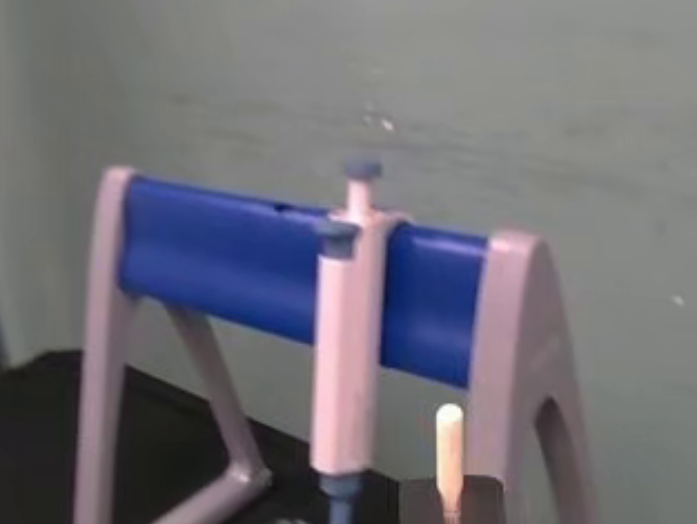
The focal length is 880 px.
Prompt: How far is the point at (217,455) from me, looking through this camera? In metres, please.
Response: Depth: 0.747 m.

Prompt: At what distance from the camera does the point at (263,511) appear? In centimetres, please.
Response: 67.2 cm, roughly.

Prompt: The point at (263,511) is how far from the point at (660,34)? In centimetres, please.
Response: I'd say 48.9 cm.

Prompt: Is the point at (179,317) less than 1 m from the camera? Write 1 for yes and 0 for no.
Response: 1

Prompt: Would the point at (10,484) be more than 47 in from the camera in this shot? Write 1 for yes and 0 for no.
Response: 0

